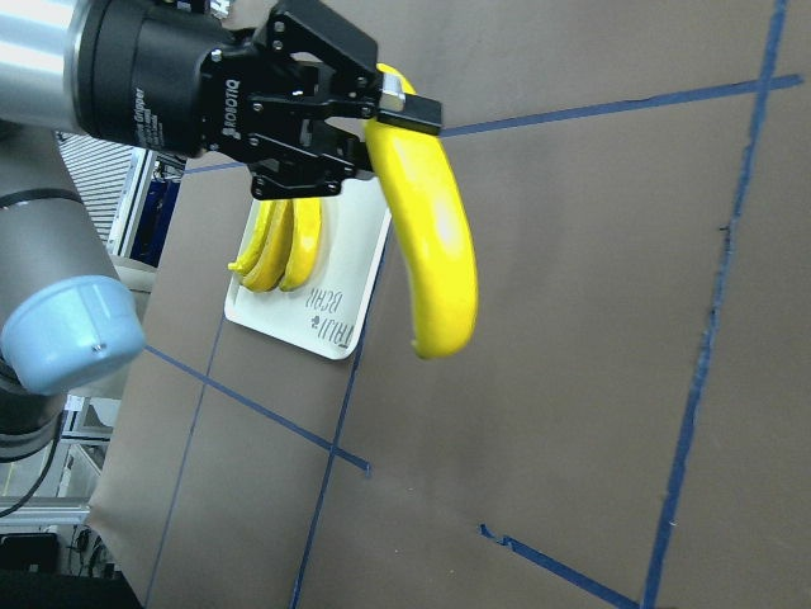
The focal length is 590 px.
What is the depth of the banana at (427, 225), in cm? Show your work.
Real size ≈ 13.8 cm
Endpoints: (405, 129), (456, 352)
Size in pixels = √((456 - 405)² + (352 - 129)²) = 229 px
Distance from the camera = focal length · real size / size in pixels = 590 · 13.8 / 229 = 35.6 cm
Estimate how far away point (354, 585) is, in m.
0.637
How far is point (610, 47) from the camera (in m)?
0.546
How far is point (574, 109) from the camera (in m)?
0.560
